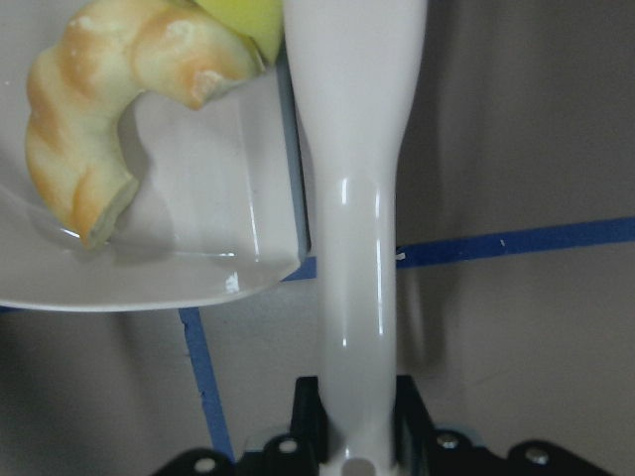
1. What is the distance between the camera and pixel [240, 40] (cm)?
The distance between the lens and pixel [240, 40] is 15.4 centimetres.
2. Based on this photo, what's the distance between pixel [617, 122] and pixel [213, 212] (cm)?
Taking depth into account, pixel [617, 122] and pixel [213, 212] are 16.0 centimetres apart.
3. need distance pixel [240, 40] to pixel [34, 169]
Measure in cm.
The distance from pixel [240, 40] to pixel [34, 169] is 10.0 centimetres.
4. What depth does the camera see pixel [272, 141] at (cm)?
The z-distance from the camera to pixel [272, 141] is 18.4 centimetres.
5. How much distance separates the camera from pixel [34, 169] (cm)?
Along the camera's viewing axis, pixel [34, 169] is 18.4 centimetres out.
6. Which is the far one, pixel [515, 160] or pixel [380, 228]?
Of the two, pixel [515, 160] and pixel [380, 228], the farther is pixel [515, 160].
